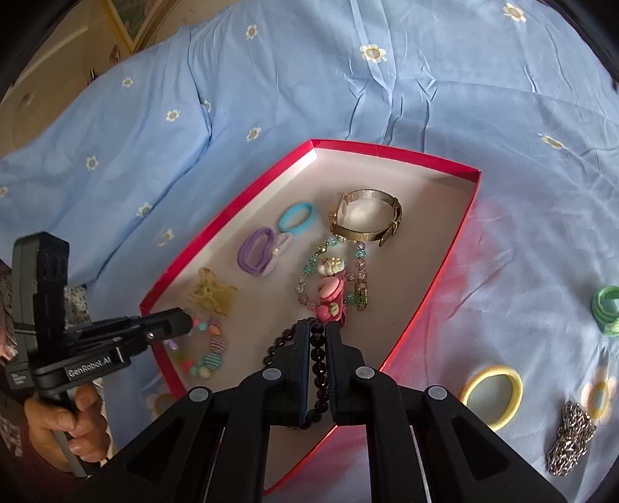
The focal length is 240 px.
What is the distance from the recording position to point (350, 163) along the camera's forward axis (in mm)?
255

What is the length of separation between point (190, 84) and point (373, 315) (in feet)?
2.79

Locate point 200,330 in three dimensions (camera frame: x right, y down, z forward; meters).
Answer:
(-0.095, 0.053, 0.177)

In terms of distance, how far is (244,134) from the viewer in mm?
505

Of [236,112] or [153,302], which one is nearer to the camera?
[153,302]

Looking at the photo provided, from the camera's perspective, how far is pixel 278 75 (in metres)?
0.40

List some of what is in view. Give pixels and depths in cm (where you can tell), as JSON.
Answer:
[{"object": "red box", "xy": [412, 258], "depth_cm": 15.9}, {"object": "charm bracelet", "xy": [332, 286]}, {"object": "gold watch", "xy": [368, 216], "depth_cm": 19.9}, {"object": "green hair tie", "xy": [607, 309]}, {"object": "silver chain", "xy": [569, 437]}, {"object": "dark bead bracelet", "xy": [317, 360]}]

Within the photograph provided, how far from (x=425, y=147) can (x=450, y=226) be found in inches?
5.70

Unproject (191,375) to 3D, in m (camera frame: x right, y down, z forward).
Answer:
(-0.100, 0.088, 0.159)

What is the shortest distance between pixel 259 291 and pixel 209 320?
5.0cm

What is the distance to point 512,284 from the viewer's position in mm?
119

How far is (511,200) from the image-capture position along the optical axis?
15.6 centimetres

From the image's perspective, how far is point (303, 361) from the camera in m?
0.09

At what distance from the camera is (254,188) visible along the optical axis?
0.25m

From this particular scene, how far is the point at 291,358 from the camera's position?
0.09m

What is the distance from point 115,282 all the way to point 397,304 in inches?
20.49

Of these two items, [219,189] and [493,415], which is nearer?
[493,415]
